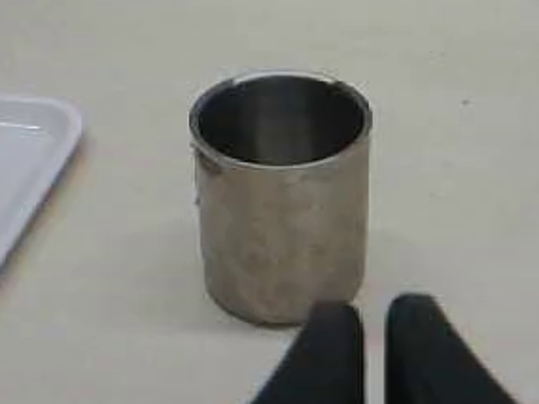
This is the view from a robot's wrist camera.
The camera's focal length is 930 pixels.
(1) Is the breadth of the cup located at <282, 199> smaller than 9 centimetres? (yes/no)
Solution: Yes.
(2) Camera-to-cup located at <282, 199> range?
Solution: The depth is 33.8 centimetres.
(3) What's the span of the cup located at <282, 199> along its longest direction?
Solution: I make the cup located at <282, 199> about 10.3 centimetres.
